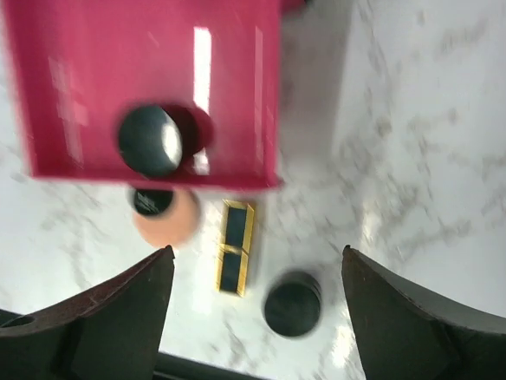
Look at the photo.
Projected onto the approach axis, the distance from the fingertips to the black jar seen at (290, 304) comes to 2.9 cm.
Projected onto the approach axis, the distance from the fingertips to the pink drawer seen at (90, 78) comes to 14.1 cm.
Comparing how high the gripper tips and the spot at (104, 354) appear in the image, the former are higher.
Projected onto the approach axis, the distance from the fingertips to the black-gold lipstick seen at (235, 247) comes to 7.0 cm.
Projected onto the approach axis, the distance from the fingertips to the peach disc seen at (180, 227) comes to 9.4 cm.
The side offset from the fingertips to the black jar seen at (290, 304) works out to 2.4 cm to the right.
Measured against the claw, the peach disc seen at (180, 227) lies left.
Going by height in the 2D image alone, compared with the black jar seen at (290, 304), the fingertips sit higher.
